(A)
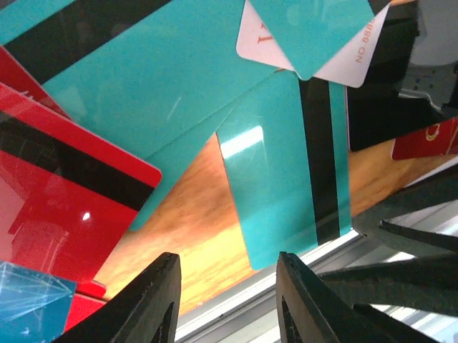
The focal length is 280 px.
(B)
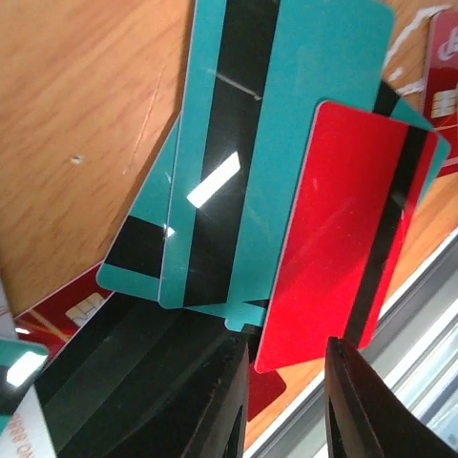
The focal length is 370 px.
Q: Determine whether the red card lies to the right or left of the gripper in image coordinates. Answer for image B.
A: Right
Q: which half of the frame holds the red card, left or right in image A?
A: Right
